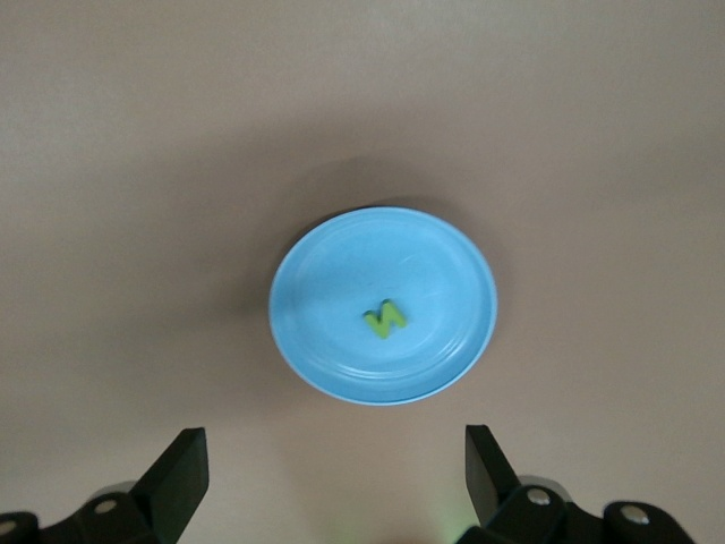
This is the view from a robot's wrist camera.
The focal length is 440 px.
Please say if the blue plate at 383,295 is on the left or right of the tool.
[1] right
[2] left
=> 1
Given the gripper's current pointing direction, how far ahead of the fingertips is the blue plate at 383,295?
[1] 37 centimetres
[2] 59 centimetres
[3] 23 centimetres
=> 3
